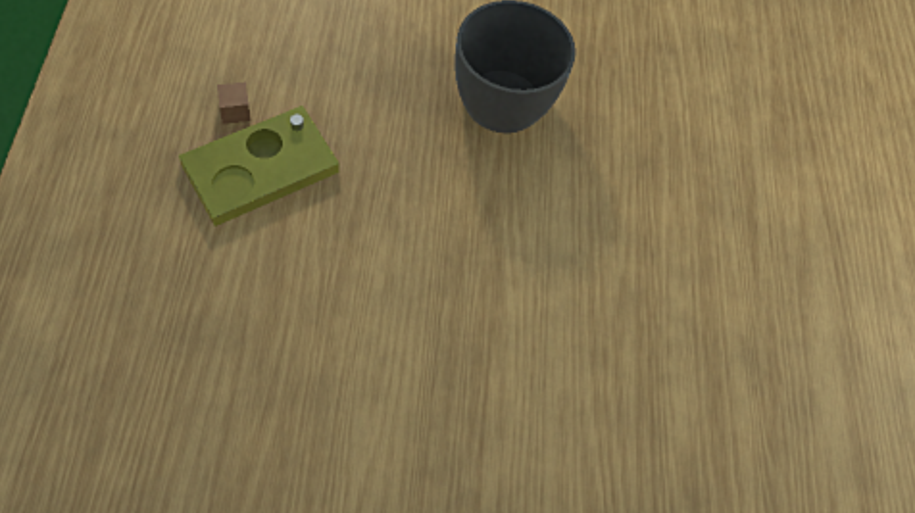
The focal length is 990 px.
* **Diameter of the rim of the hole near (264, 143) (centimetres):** 3 centimeters
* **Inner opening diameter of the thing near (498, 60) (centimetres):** 10 centimeters
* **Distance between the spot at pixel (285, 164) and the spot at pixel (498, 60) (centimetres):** 25 centimeters
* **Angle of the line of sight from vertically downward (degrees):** 29°
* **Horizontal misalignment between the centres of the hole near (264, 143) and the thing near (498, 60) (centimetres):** 24 centimeters
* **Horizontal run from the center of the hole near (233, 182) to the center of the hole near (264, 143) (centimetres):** 5 centimeters
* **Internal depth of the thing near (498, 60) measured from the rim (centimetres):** 8 centimeters
